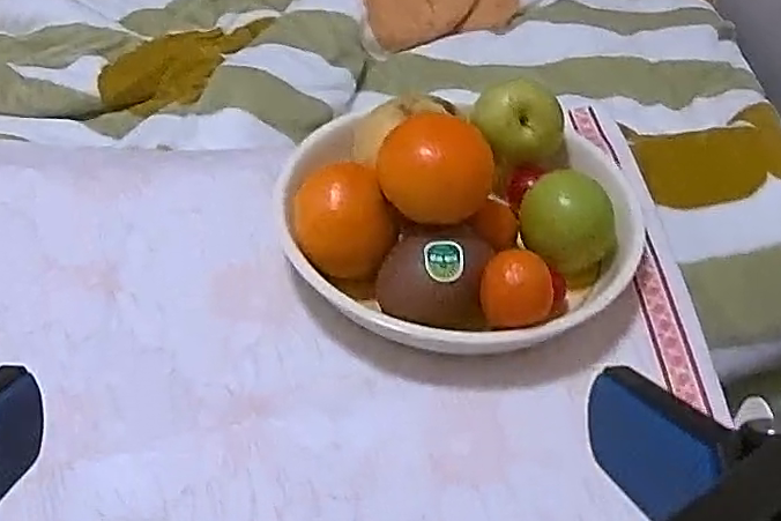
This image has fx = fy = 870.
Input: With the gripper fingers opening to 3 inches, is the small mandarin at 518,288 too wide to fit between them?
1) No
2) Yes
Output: 1) No
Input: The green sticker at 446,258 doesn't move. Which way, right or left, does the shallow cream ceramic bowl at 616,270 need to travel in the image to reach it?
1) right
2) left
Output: 2) left
